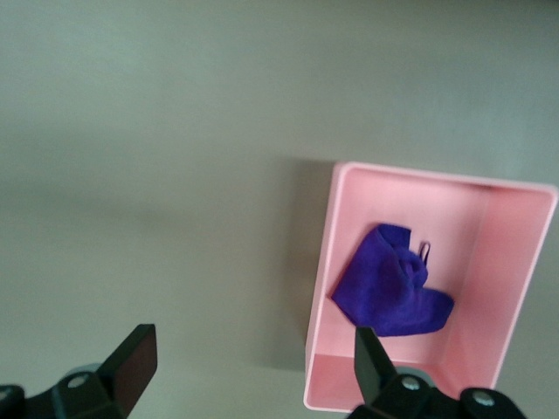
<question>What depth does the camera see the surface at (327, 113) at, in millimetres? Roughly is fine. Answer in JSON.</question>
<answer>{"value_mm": 437}</answer>
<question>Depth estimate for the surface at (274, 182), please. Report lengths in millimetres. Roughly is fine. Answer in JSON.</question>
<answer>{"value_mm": 459}</answer>
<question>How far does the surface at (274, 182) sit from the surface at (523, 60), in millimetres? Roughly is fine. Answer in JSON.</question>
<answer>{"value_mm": 351}</answer>
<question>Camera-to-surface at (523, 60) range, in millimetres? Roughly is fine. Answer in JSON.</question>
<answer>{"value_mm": 422}</answer>
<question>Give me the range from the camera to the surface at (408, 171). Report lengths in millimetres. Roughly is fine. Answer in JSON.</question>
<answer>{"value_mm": 354}</answer>
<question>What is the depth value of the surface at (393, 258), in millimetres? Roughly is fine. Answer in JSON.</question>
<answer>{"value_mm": 459}</answer>
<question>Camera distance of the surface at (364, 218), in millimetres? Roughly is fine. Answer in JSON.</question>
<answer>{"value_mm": 473}</answer>
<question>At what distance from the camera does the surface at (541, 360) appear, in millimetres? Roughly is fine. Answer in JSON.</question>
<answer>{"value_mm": 533}</answer>
